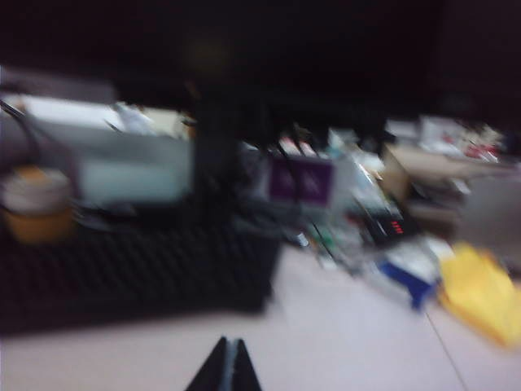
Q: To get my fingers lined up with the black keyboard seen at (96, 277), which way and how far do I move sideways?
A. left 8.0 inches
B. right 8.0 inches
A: A
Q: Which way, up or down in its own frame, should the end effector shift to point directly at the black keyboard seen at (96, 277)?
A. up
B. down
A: B
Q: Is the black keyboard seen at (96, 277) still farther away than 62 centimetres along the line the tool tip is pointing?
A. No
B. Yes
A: A
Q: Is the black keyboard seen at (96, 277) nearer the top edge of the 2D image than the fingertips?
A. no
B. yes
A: B
